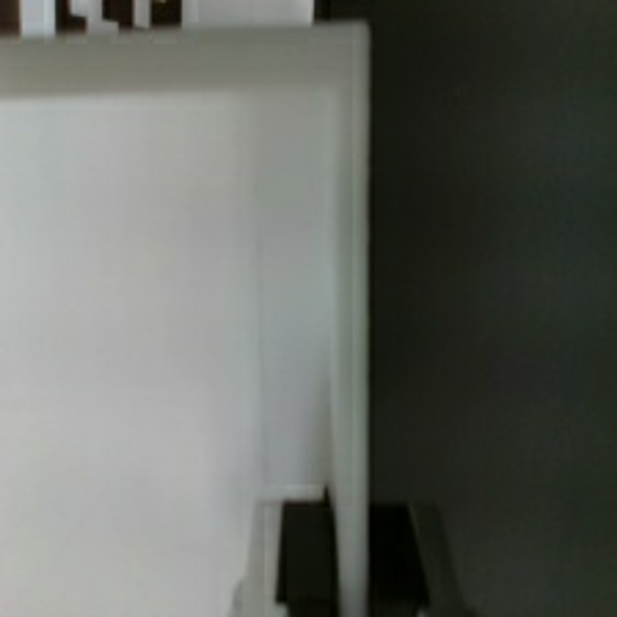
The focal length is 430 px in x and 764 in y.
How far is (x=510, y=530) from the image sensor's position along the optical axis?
0.205 metres

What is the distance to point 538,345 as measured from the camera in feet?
0.639

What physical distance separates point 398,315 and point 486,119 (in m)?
0.058

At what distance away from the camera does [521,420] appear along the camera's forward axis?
0.199 m

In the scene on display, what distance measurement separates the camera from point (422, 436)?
7.80 inches

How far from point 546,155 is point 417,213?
0.056 meters

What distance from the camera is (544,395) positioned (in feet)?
0.648

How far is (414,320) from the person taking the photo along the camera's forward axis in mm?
191

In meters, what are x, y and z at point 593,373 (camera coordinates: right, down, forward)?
(0.126, 0.018, 0.197)

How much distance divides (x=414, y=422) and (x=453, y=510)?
3.1 centimetres

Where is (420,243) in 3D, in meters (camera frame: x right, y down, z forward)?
(0.046, -0.015, 0.187)

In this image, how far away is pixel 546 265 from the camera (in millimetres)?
190

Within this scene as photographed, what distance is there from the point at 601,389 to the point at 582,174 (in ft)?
0.185

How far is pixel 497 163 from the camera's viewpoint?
184mm

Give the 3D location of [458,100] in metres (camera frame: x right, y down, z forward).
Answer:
(0.061, -0.047, 0.181)

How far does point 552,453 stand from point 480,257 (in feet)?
0.209

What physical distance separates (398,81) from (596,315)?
10.6cm

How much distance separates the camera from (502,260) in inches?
7.46
